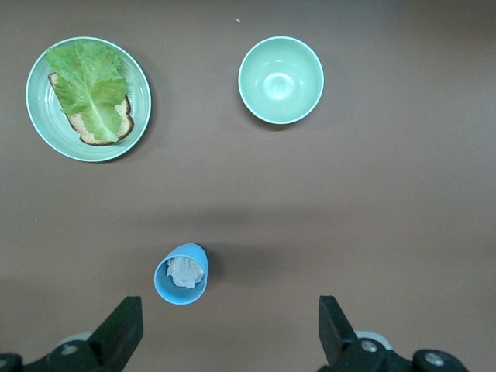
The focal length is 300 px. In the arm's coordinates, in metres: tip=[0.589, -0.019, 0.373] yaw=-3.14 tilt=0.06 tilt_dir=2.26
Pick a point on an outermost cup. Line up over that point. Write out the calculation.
Outermost cup: at (176, 294)
Spot straight below the gripper: (236, 195)
Gap right in the picture ≈ -0.099 m
Gap up in the picture ≈ -0.146 m
Picture right, in the arm's axes = (cos(yaw), sin(yaw)) = (cos(-3.14), sin(-3.14)) = (-1.000, -0.002)
Picture up, in the arm's axes = (-sin(yaw), cos(yaw)) = (0.002, -1.000)
Move = gap right · picture right + gap up · picture up = -0.099 · (-1.000, -0.002) + (-0.146) · (0.002, -1.000) = (0.099, 0.146) m
New position = tip + move = (0.589, -0.019) + (0.099, 0.146) = (0.688, 0.127) m
Length of the move = √(0.099² + 0.146²) = 0.176 m
Lined up already (within 0.02 m)? 0.176 ≥ 0.02, so no
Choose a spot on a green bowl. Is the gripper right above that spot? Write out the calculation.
Green bowl: at (281, 73)
Spot straight below the gripper: (236, 195)
Gap right in the picture ≈ 0.081 m
Gap up in the picture ≈ 0.209 m
Picture right, in the arm's axes = (cos(yaw), sin(yaw)) = (cos(-3.14), sin(-3.14)) = (-1.000, -0.002)
Picture up, in the arm's axes = (-sin(yaw), cos(yaw)) = (0.002, -1.000)
Move = gap right · picture right + gap up · picture up = 0.081 · (-1.000, -0.002) + 0.209 · (0.002, -1.000) = (-0.081, -0.209) m
New position = tip + move = (0.589, -0.019) + (-0.081, -0.209) = (0.508, -0.228) m
Length of the move = √((-0.081)² + (-0.209)²) = 0.224 m
Lined up (within 0.02 m)? 0.224 ≥ 0.02, so no
